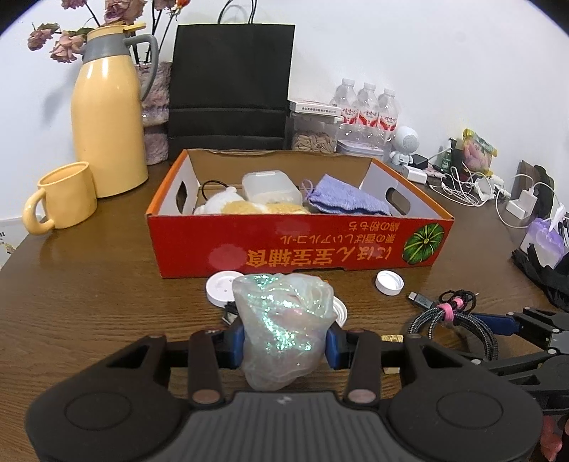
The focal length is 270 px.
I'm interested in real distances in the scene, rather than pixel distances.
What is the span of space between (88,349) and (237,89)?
524 mm

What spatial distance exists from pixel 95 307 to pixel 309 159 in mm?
379

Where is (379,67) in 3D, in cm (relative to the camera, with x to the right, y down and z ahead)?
(25.7, -51.7, 55.1)

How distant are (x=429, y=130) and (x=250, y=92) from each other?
0.568m

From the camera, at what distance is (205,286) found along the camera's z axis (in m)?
0.243

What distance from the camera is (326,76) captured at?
561mm

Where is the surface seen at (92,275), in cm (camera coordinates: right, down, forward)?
(-21.1, 2.1, 23.3)

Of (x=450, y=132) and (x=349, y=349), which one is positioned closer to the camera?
(x=349, y=349)

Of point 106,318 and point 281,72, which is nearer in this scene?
point 106,318

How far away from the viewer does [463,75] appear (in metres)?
0.558

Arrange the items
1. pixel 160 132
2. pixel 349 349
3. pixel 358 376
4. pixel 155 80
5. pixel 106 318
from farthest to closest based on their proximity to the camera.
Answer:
pixel 160 132 → pixel 155 80 → pixel 106 318 → pixel 349 349 → pixel 358 376

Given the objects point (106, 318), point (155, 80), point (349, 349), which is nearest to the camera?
point (349, 349)

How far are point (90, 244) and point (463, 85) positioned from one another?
3.433 ft

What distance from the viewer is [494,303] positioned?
261 millimetres

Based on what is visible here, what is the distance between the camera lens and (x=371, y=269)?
28.8 cm

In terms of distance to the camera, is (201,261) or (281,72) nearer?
(201,261)

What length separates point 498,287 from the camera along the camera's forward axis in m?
0.288

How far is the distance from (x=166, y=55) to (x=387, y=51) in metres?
0.579

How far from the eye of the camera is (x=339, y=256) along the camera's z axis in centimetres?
26.6

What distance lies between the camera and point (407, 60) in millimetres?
538

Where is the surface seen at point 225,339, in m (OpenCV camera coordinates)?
(-0.025, 0.034, 0.104)

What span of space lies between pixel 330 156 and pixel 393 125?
0.338 meters

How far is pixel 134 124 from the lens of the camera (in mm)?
360
